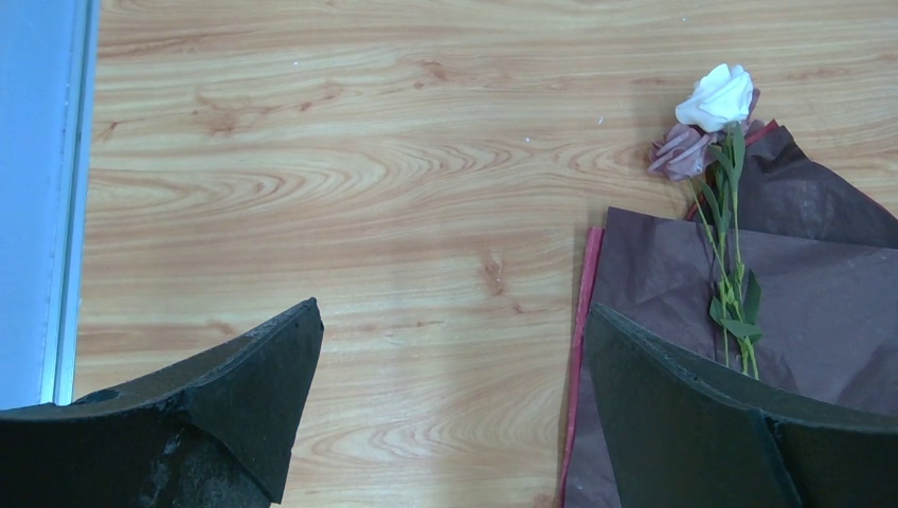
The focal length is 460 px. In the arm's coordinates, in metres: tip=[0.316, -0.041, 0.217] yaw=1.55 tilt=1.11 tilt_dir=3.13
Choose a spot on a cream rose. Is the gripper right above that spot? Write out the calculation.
Cream rose: at (718, 103)
Where the gripper would land: (456, 339)
Offset right in the picture ≈ 0.181 m
Offset up in the picture ≈ 0.161 m
Picture right, in the arm's axes = (cos(yaw), sin(yaw)) = (cos(1.55), sin(1.55)) = (0.021, 1.000)
Picture up, in the arm's axes = (-sin(yaw), cos(yaw)) = (-1.000, 0.021)
Move = offset right × picture right + offset up × picture up = 0.181 × (0.021, 1.000) + 0.161 × (-1.000, 0.021) = (-0.157, 0.184) m
Target = tip + move = (0.316, -0.041) + (-0.157, 0.184) = (0.159, 0.143) m
Distance to move = √((-0.157)² + 0.184²) = 0.242 m
Lined up (within 0.02 m)? 0.242 ≥ 0.02, so no
